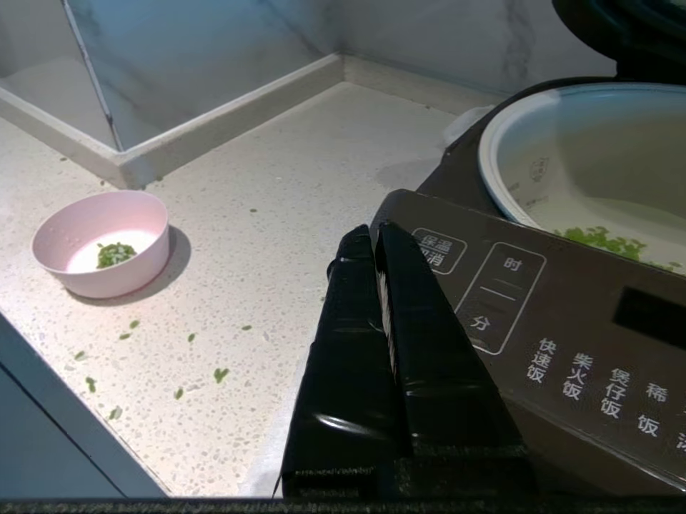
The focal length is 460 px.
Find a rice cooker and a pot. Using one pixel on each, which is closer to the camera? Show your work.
Rice cooker: pixel (599, 343), depth ≈ 14.2 cm
Pot: pixel (635, 164), depth ≈ 35.6 cm
Compare the depths: 14.2 < 35.6
Answer: rice cooker
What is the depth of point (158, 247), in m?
0.414
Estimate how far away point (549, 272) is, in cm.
16.3
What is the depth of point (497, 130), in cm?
29.4
